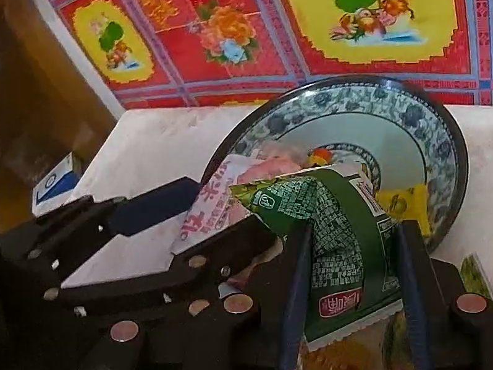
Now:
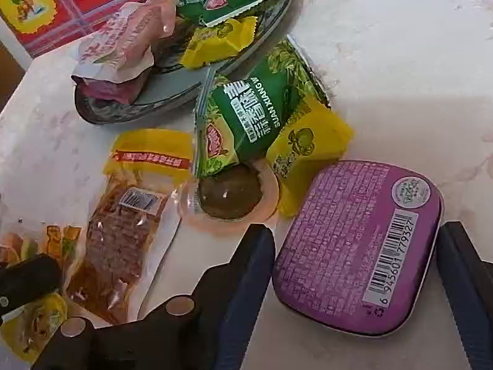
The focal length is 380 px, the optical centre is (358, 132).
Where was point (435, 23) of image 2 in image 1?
out of view
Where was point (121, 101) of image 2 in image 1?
hidden
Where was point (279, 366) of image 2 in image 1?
out of view
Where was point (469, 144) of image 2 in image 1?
out of view
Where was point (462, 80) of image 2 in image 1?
out of view
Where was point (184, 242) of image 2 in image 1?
out of view
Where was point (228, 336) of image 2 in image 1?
on the gripper
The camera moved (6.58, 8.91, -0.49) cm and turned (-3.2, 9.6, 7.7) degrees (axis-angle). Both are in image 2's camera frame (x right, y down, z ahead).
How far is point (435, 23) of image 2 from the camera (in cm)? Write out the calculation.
In image 1: out of view, so can't triangulate
Estimated depth ~ 19.4 cm
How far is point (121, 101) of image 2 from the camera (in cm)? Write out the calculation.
In image 1: hidden, so can't triangulate
Estimated depth ~ 20.4 cm
